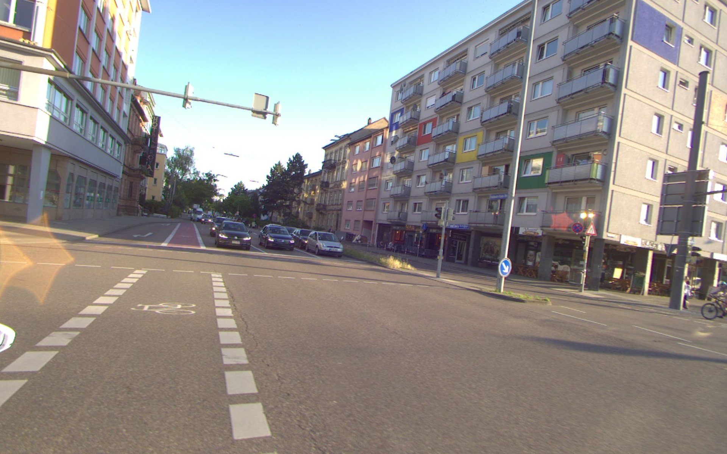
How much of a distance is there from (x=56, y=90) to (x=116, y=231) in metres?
8.18

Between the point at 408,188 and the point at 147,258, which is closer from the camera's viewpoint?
the point at 147,258

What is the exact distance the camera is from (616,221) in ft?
74.5

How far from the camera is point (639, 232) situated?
2368 centimetres

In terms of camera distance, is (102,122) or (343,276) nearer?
(343,276)

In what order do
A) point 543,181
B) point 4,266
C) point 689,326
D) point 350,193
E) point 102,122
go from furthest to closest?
1. point 350,193
2. point 102,122
3. point 543,181
4. point 689,326
5. point 4,266

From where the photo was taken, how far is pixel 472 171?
33.5m

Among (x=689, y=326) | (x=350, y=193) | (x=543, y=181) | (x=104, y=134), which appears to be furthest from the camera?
(x=350, y=193)

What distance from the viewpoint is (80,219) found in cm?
2742

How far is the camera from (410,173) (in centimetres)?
4267

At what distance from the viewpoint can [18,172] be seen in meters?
23.0

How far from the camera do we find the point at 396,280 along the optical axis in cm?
1410

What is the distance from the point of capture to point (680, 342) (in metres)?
8.60

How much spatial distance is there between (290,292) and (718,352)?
9.36m

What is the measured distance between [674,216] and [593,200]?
462cm

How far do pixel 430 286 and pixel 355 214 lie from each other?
4356 cm

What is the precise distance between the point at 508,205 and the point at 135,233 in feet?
88.3

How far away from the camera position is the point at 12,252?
1044cm

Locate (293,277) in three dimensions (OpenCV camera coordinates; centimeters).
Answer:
(-219, 120, 1146)

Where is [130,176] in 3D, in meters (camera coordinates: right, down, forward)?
(-28.75, -7.12, 45.86)

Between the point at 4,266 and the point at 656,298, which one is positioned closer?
the point at 4,266

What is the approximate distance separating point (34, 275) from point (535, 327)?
1022 cm

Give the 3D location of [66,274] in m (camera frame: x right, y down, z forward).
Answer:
(-6.27, 0.75, 7.84)
